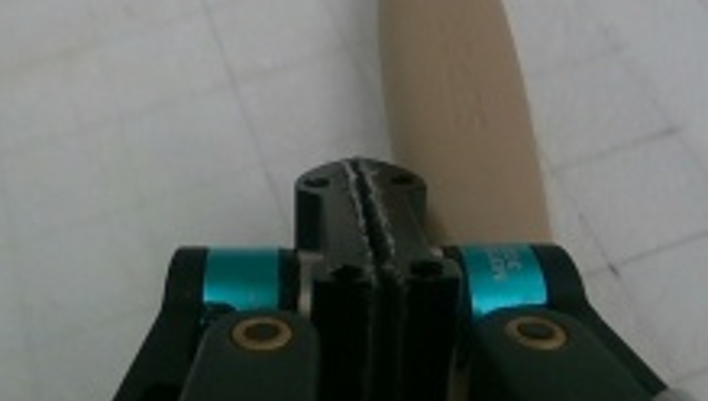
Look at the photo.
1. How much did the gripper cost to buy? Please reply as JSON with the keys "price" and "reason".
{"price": null, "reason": "The photo doesn't show what the gripper cost, so I can't tell."}
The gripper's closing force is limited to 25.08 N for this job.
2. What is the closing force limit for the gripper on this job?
25.08 N
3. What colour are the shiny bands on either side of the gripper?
Teal blue
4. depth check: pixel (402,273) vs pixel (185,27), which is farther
Pixel (185,27)
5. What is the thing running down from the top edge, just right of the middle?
It is a long, smooth, flat-looking piece with slightly curved edges, though I can't tell exactly what it belongs to.
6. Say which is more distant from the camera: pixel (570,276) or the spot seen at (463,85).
The spot seen at (463,85)
